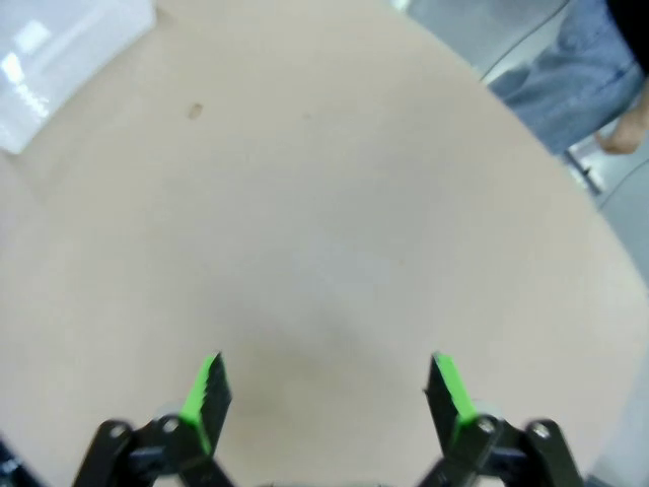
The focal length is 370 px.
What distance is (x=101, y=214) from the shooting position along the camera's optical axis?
25.9 cm

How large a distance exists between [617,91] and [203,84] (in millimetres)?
680

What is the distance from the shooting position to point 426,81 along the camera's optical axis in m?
0.329

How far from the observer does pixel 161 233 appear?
26.6 cm

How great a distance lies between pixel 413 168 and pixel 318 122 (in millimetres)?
92

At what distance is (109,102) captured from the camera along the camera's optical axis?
0.890ft

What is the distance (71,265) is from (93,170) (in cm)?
8.1

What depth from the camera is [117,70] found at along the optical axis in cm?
27.6

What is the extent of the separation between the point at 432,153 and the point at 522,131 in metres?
0.128

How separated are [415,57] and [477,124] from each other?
0.306 ft

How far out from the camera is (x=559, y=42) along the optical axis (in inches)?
21.25

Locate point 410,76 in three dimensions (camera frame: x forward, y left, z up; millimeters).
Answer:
(326, -83, 177)

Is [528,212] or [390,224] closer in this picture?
[390,224]

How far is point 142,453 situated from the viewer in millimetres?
81

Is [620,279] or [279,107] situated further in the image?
[620,279]

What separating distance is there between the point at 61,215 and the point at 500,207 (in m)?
0.396

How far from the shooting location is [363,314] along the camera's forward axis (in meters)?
0.286

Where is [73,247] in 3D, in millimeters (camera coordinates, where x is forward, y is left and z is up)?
(251, 205, 8)

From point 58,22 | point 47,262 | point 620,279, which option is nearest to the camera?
point 47,262

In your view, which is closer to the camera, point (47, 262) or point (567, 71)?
point (47, 262)

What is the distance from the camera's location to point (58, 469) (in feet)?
0.717

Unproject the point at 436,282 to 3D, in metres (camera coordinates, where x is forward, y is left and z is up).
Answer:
(0.301, -0.094, -0.021)

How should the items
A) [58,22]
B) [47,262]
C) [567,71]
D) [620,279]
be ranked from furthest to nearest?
[567,71] > [620,279] > [58,22] > [47,262]
